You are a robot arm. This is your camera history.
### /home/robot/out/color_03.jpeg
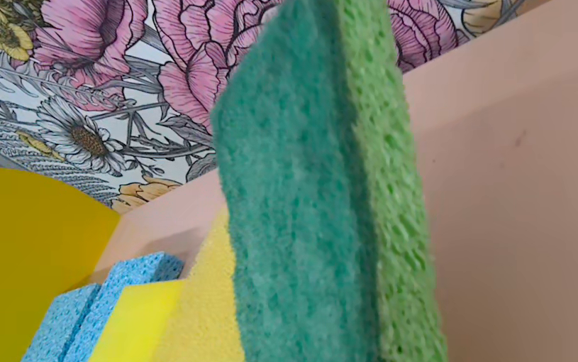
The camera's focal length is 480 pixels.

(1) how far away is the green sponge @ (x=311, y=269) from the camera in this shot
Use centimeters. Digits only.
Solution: 10.1
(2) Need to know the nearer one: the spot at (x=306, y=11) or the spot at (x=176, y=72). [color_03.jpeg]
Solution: spot at (x=306, y=11)
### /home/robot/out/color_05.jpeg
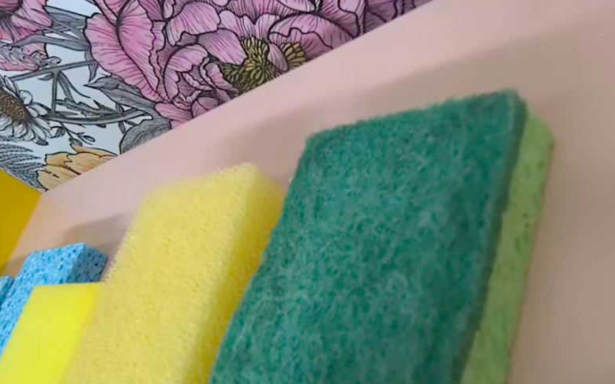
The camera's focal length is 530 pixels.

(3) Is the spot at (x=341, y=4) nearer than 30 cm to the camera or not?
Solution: Nope
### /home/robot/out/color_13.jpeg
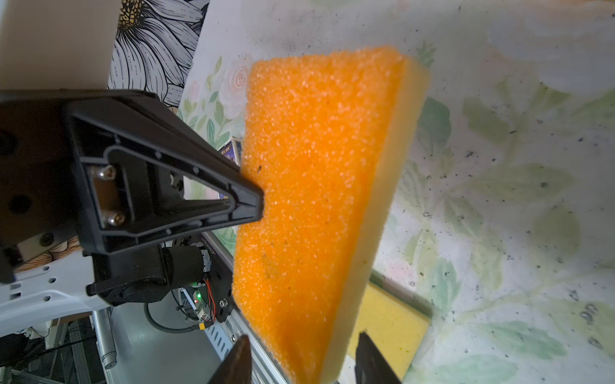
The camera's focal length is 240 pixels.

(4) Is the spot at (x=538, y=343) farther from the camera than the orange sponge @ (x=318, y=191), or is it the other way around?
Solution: spot at (x=538, y=343)
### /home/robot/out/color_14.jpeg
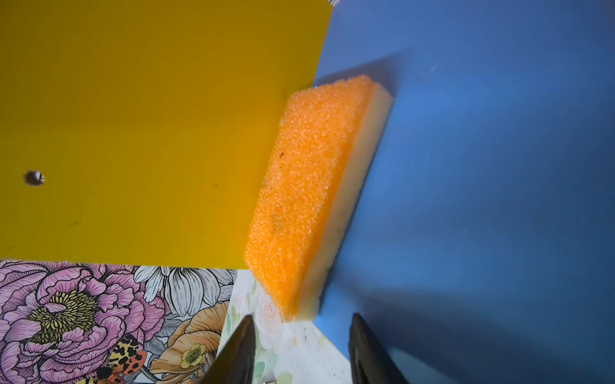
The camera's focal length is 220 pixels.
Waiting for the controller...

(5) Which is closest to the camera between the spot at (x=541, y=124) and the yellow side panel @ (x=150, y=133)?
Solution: spot at (x=541, y=124)
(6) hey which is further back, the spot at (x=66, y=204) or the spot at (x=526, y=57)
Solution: spot at (x=66, y=204)
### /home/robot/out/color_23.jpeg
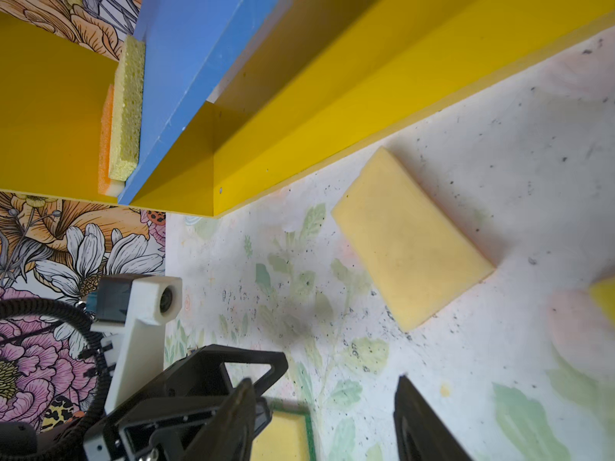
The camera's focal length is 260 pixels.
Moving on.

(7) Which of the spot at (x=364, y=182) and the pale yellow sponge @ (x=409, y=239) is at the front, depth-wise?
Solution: pale yellow sponge @ (x=409, y=239)
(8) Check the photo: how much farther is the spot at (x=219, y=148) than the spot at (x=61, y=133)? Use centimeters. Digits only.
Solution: 10.9
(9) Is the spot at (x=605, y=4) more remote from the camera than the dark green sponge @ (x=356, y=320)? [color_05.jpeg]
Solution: Yep
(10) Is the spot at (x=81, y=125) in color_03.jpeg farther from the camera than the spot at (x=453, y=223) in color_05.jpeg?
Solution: Yep
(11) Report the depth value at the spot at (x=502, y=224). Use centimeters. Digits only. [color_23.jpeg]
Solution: 15.3
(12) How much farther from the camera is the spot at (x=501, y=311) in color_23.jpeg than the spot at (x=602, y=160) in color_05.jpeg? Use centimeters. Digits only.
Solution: 3.1
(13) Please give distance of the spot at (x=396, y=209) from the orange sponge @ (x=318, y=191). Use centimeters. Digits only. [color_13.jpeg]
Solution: 17.5
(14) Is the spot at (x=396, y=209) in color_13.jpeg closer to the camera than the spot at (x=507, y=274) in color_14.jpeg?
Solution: Nope
